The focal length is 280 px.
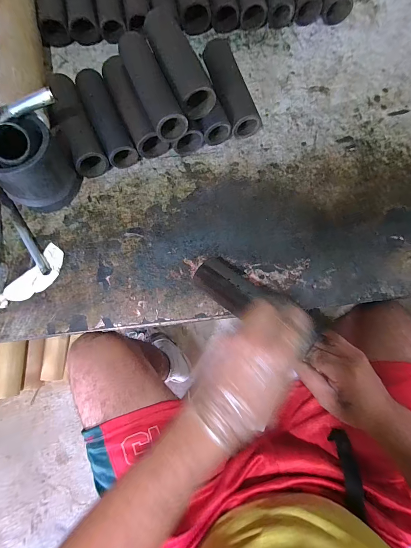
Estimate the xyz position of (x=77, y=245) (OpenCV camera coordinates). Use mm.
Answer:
(-205, -45, 442)

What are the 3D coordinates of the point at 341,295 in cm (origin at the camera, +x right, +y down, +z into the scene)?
(21.4, 3.3, 43.4)

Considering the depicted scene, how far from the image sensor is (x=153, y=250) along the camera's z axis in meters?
0.444

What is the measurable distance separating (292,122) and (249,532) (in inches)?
24.35

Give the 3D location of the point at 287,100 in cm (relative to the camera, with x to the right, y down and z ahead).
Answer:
(15.6, -33.0, 52.3)

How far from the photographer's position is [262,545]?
0.945 ft

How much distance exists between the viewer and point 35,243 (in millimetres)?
435

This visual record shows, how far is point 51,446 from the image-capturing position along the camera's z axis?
84.3 centimetres

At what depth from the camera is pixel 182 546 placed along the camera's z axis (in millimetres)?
349

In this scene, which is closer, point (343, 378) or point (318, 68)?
point (343, 378)

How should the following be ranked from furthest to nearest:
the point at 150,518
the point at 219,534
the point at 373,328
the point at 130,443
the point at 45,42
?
the point at 45,42
the point at 373,328
the point at 130,443
the point at 219,534
the point at 150,518

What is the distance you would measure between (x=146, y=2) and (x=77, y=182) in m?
0.383

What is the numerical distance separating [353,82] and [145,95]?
0.402 meters

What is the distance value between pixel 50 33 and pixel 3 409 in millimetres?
997

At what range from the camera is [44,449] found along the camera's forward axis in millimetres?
833

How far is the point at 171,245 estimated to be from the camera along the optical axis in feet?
1.466

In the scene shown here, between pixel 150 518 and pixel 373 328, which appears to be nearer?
pixel 150 518

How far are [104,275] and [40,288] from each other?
0.314 feet

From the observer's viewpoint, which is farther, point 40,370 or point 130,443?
point 40,370

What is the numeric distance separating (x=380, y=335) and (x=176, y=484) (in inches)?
15.85

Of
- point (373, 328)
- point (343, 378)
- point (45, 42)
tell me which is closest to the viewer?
point (343, 378)

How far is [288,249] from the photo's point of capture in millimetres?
449

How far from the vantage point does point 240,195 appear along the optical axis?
0.472 metres
